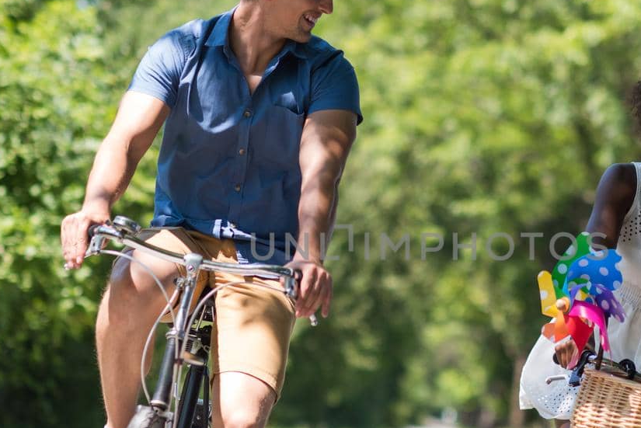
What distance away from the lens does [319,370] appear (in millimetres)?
61233

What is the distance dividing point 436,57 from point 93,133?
28.7m

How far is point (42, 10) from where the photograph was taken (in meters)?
25.7

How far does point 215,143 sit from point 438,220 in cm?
6055

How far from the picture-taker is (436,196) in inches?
2475

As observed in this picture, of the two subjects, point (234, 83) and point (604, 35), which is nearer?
point (234, 83)

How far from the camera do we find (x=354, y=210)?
57677 millimetres

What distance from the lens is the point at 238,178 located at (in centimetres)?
821

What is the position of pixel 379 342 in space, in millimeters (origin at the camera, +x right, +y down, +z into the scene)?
(1484, 3244, 66400)

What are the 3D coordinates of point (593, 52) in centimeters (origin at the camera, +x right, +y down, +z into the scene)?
(425, -252, 4099)

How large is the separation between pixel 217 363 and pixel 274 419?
53.5m

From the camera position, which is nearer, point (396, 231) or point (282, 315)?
point (282, 315)

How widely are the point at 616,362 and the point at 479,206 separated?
163ft

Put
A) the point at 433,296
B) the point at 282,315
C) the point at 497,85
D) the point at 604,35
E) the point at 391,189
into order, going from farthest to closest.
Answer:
the point at 433,296
the point at 391,189
the point at 497,85
the point at 604,35
the point at 282,315

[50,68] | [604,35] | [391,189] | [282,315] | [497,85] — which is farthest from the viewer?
[391,189]

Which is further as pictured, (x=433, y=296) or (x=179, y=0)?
(x=433, y=296)

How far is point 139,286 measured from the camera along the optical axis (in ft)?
25.6

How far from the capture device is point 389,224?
209 ft

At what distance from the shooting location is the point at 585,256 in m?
7.95

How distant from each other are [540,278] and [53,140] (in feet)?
39.7

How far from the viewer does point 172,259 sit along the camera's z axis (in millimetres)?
7318

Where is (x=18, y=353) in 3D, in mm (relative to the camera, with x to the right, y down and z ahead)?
(-2446, 1133, 21495)

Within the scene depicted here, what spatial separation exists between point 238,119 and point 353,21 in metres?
44.2
